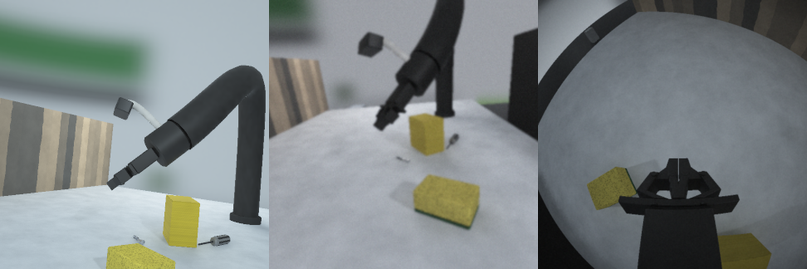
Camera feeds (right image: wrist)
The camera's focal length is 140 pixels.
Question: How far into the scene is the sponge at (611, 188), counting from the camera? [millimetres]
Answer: ~209 millimetres

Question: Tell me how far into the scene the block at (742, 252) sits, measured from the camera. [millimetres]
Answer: ~118 millimetres

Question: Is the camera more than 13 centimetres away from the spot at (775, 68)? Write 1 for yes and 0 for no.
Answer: 1

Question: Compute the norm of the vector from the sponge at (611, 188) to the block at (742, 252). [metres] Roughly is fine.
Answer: ~0.24 metres

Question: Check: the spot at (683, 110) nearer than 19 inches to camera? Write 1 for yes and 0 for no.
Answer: 1

